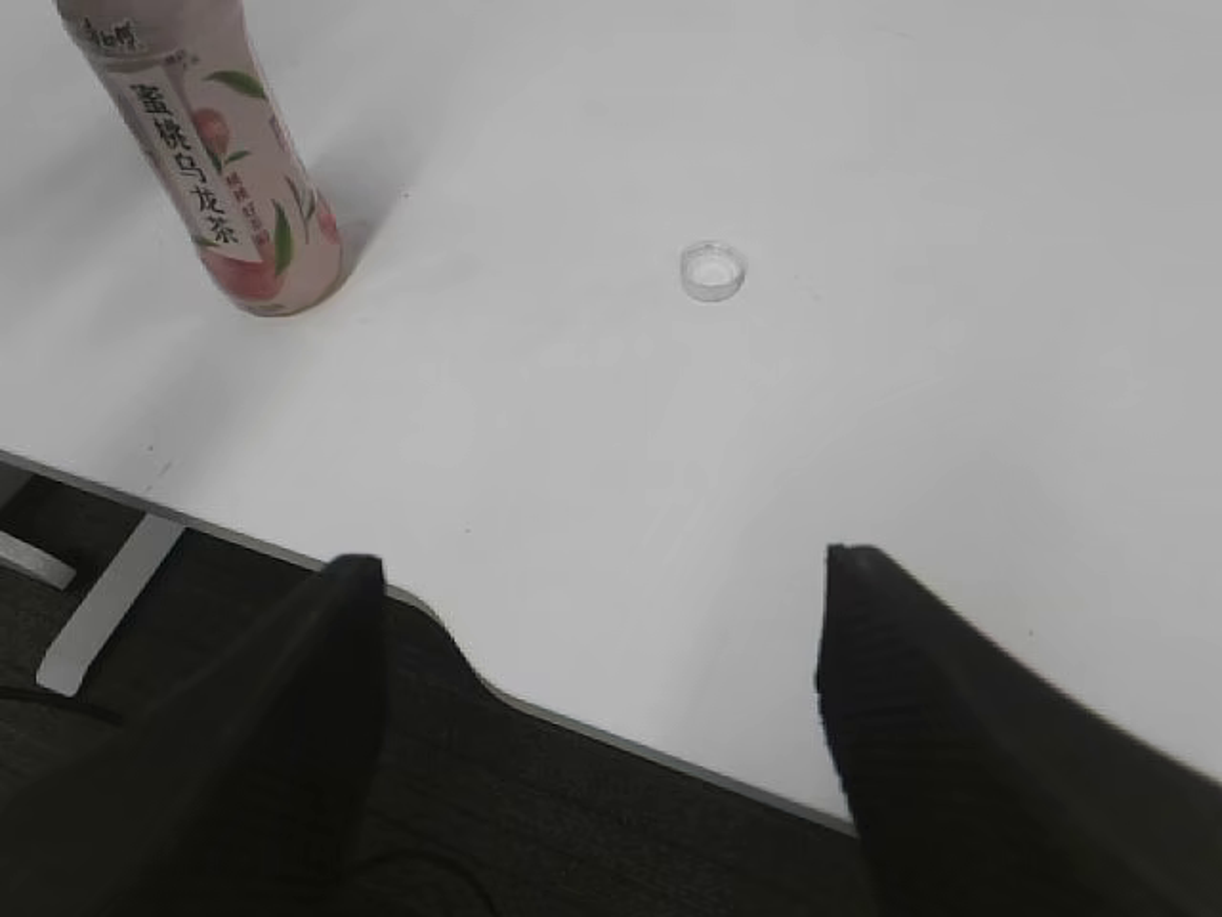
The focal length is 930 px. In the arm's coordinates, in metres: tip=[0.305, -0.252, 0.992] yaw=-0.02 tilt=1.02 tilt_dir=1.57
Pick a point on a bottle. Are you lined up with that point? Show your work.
Bottle: at (176, 65)
Going straight down, the gripper lands at: (611, 883)
Error right in the image ~ -0.154 m
Error up in the image ~ 0.255 m
Image right, in the arm's axes = (cos(yaw), sin(yaw)) = (cos(-0.02), sin(-0.02)) = (1.000, -0.020)
Image up, in the arm's axes = (-sin(yaw), cos(yaw)) = (0.020, 1.000)
Move = error right * image right + error up * image up = -0.154 * (1.000, -0.020) + 0.255 * (0.020, 1.000) = (-0.149, 0.258) m
New position = tip + move = (0.305, -0.252) + (-0.149, 0.258) = (0.156, 0.006) m
Length of the move = sqrt((-0.149)**2 + 0.258**2) = 0.298 m
Lined up (within 0.02 m)? 0.298 >= 0.02, so no
